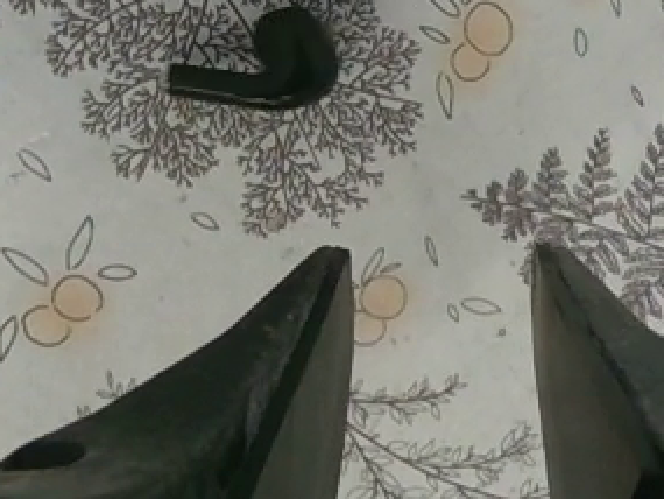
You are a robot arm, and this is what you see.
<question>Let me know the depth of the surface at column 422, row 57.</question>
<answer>20 centimeters</answer>
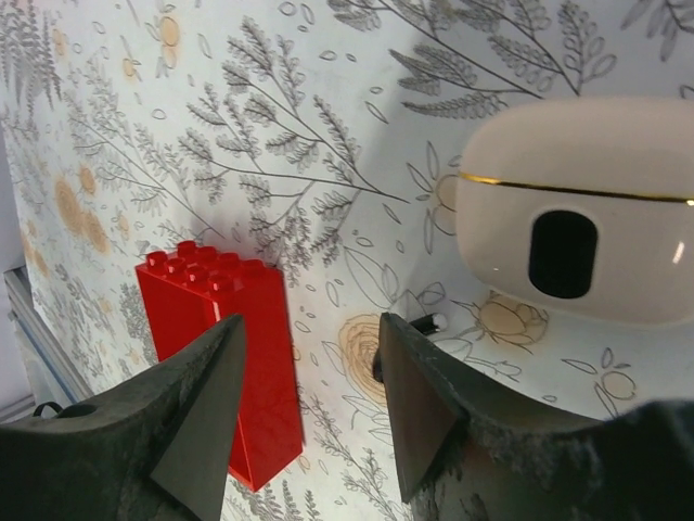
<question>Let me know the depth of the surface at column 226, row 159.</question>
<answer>19 centimeters</answer>
